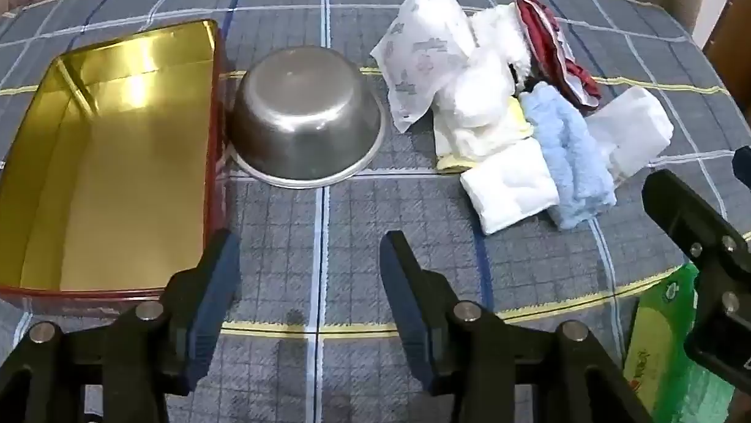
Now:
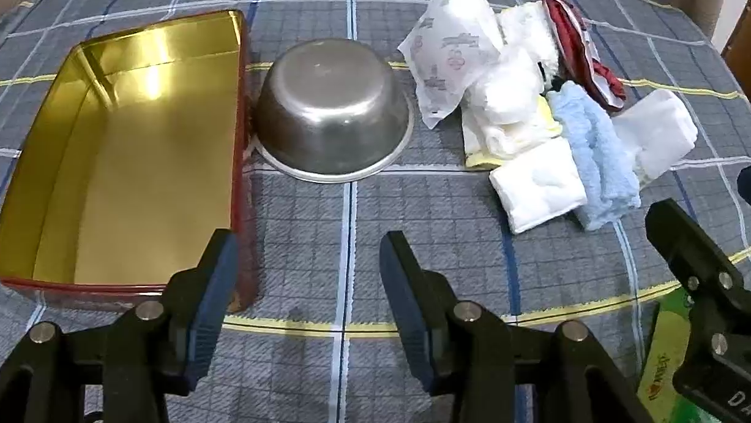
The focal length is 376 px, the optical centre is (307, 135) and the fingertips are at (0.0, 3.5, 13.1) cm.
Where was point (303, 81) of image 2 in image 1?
[275, 89]
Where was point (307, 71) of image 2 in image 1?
[279, 79]
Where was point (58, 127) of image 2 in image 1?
[42, 137]
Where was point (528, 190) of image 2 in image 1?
[499, 191]
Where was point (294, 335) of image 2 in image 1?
[270, 337]
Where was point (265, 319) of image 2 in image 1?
[242, 322]
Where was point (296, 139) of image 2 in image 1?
[269, 146]
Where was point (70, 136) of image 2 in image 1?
[54, 146]
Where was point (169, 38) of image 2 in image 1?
[147, 49]
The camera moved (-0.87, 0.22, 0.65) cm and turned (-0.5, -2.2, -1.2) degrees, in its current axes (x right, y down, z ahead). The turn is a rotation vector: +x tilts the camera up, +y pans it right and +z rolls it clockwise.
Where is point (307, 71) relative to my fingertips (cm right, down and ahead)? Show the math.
In image 1: (279, 79)
Lens distortion: small
Without the rotation = (279, 79) rotated by (0.5, 2.2, 1.2) degrees = (295, 75)
Disparity in x = 295 − 307 = -12 px
Pixels from centre = 295 − 307 = -12 px
Depth = (focal length × move right − pixels from centre × move ahead) / disparity = (376 × (-0.87) − (-12) × 0.65) / (-12) = (-327.12 − (-7.8)) / (-12) = -319.32 / (-12) = 26.6 cm
Right of the camera = (x − centre x) × depth / focal length = (307 − 307) × 26.6 / 376 = 0.0 cm
Down from the camera = (y − centre y) × depth / focal length = (71 − 135) × 26.6 / 376 = -4.5 cm
From the fingertips = (right, down, depth) − fingertips = (0.0, -4.5, 26.6) − (0.0, 3.5, 13.1) = (0.0, -8.0, 13.5) cm
Would closing now pinch that exact spot? no
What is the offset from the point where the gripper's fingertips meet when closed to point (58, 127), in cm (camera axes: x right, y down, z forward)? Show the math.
In image 1: (42, 137)
Lens distortion: too large to triangulate
Depth ≈ 27.2 cm
Right of the camera ≈ -21.4 cm
Down from the camera ≈ -0.7 cm
From the fingertips = (right, down, depth) − fingertips = (-21.4, -0.7, 27.2) − (0.0, 3.5, 13.1) = (-21.4, -4.2, 14.1) cm
Would closing now pinch that exact spot? no
